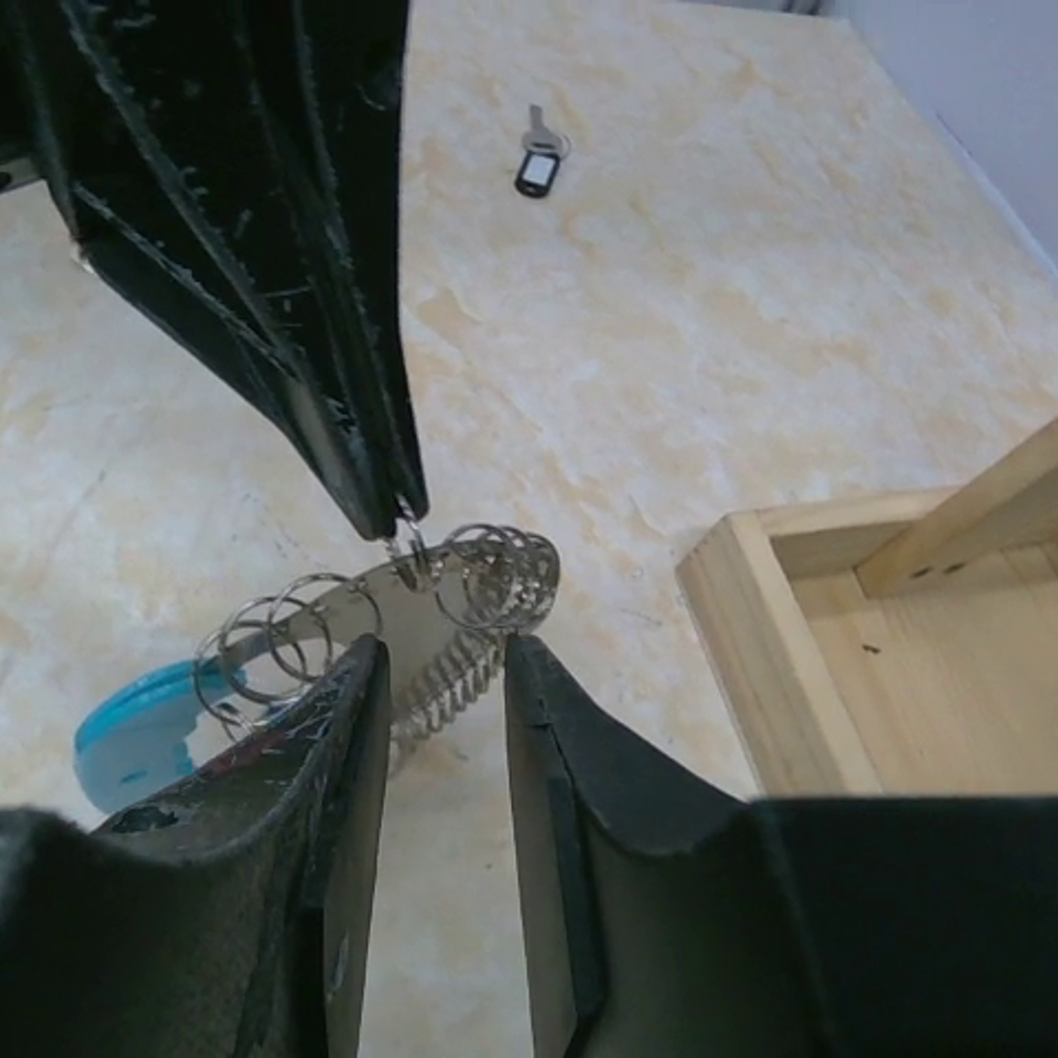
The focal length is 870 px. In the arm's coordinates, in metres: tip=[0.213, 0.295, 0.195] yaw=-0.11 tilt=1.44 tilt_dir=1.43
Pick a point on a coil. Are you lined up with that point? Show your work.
Coil: at (448, 682)
Going straight down, the gripper lands at: (318, 868)
Gap right in the picture ≈ 0.011 m
Gap up in the picture ≈ 0.014 m
Picture right, in the arm's axes = (cos(yaw), sin(yaw)) = (cos(-0.11), sin(-0.11)) = (0.994, -0.110)
Picture up, in the arm's axes = (-sin(yaw), cos(yaw)) = (0.110, 0.994)
Move = gap right × picture right + gap up × picture up = 0.011 × (0.994, -0.110) + 0.014 × (0.110, 0.994) = (0.012, 0.013) m
New position = tip + move = (0.213, 0.295) + (0.012, 0.013) = (0.225, 0.308) m
Length of the move = √(0.012² + 0.013²) = 0.018 m
Lined up (within 0.02 m)? 0.018 < 0.02, so yes
